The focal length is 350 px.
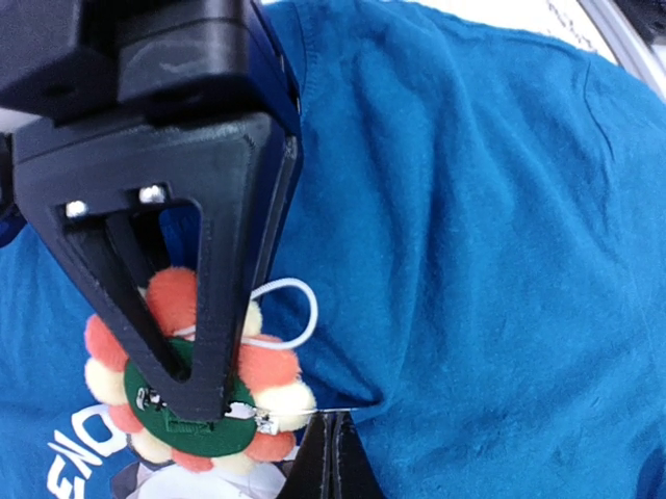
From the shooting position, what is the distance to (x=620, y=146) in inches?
4.17

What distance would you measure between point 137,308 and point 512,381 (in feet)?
0.370

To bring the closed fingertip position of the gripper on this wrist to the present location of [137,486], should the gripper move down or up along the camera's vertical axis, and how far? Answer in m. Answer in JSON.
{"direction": "down", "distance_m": 0.051}

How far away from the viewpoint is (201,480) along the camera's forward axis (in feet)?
0.363

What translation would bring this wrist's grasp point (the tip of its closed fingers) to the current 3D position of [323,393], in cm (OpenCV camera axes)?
(-0.3, -0.3, 1.8)

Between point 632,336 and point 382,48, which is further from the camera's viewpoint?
point 382,48

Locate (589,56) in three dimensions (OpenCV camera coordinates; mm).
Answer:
(121, -87, 118)

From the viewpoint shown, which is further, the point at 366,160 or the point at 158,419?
the point at 366,160

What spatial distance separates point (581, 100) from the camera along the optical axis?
0.372ft

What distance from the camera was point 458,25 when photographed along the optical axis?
0.425 ft

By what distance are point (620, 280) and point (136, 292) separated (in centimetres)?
15.3

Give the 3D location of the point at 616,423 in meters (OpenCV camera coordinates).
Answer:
(0.105, 0.065, 0.088)

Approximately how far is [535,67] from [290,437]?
16.7 centimetres

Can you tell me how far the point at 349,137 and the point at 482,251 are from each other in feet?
0.203

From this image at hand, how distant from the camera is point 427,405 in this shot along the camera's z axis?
104 mm

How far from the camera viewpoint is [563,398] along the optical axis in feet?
0.311

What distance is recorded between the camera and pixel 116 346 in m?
0.086

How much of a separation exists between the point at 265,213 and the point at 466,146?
0.081 meters

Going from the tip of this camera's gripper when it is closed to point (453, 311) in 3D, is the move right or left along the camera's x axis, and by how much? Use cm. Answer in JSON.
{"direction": "right", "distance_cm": 3.9}

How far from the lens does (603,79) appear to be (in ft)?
0.375

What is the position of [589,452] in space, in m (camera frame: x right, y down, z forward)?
(0.094, 0.075, 0.089)

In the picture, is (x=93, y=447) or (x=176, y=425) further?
(x=93, y=447)

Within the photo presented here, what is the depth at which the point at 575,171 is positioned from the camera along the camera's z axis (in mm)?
108

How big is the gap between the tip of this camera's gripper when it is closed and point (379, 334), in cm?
3.4

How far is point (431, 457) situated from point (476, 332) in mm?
45
